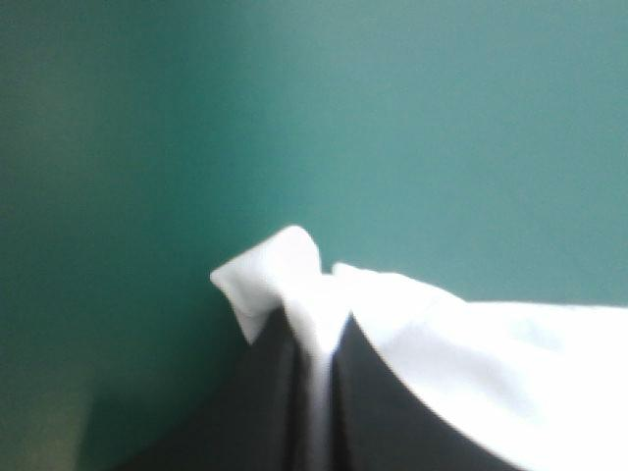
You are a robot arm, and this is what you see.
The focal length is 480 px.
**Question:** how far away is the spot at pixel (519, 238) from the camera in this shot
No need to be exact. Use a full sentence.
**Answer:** The spot at pixel (519, 238) sits 14 cm from the camera.

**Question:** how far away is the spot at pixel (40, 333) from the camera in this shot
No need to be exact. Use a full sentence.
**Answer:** The spot at pixel (40, 333) sits 13 cm from the camera.

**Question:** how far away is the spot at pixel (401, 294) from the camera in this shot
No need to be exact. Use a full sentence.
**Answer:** The spot at pixel (401, 294) sits 12 cm from the camera.

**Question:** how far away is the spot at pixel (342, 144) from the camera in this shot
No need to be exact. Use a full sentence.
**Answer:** The spot at pixel (342, 144) sits 15 cm from the camera.

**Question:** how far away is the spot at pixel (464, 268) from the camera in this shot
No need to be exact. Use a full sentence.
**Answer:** The spot at pixel (464, 268) sits 14 cm from the camera.

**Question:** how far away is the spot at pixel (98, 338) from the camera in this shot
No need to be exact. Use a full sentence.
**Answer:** The spot at pixel (98, 338) sits 13 cm from the camera.

